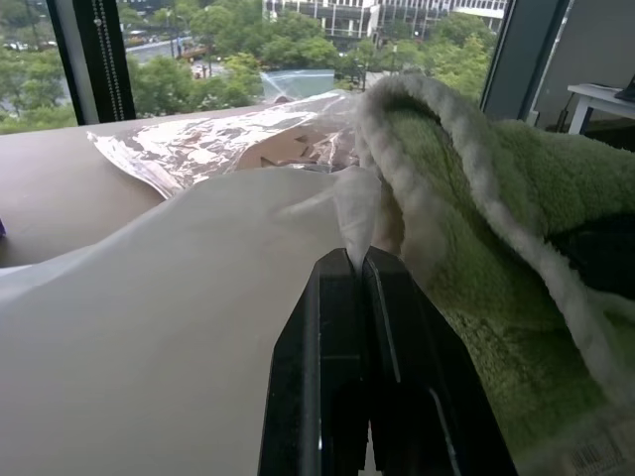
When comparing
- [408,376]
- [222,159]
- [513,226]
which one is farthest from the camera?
[222,159]

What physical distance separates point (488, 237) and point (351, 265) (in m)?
0.037

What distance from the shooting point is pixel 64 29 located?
77.9cm

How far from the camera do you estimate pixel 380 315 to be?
0.215ft

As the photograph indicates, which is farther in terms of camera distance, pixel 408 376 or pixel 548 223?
pixel 548 223

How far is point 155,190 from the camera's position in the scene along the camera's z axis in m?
0.375

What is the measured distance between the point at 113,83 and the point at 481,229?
0.857 meters

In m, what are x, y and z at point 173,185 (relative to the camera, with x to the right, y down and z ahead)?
(-0.131, -0.049, 0.355)

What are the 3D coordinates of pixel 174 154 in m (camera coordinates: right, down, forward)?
(-0.146, -0.088, 0.400)

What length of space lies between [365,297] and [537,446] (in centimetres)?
6.4

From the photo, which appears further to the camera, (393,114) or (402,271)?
(393,114)

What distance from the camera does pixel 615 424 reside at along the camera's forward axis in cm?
9.1

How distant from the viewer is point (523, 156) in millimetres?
113

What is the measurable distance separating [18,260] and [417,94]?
30.9cm

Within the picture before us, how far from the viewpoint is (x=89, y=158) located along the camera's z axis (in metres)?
0.426

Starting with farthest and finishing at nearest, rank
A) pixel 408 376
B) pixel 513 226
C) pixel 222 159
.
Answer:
1. pixel 222 159
2. pixel 513 226
3. pixel 408 376

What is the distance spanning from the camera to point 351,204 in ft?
0.303

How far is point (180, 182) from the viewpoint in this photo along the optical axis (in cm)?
35.8

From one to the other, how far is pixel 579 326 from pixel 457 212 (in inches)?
1.46

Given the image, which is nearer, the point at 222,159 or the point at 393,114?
the point at 393,114

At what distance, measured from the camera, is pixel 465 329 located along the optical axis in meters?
0.097

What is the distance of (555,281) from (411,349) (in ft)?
0.165

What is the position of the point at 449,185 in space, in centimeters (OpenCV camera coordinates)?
(3.3, -1.3, 9.7)
